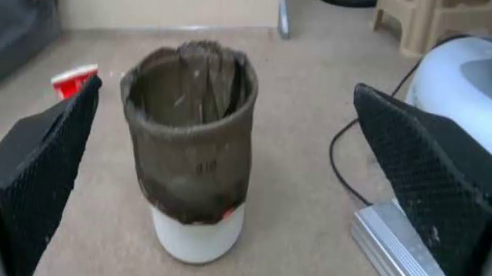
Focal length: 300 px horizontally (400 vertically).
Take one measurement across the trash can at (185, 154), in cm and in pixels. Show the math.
True size ≈ 20.4 cm
Edges: (135, 164), (250, 142)
Size in the image = √((250 − 135)² + (164 − 142)²) = 117 px
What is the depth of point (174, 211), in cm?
51.0
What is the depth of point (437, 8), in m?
1.12
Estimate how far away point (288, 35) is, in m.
1.38
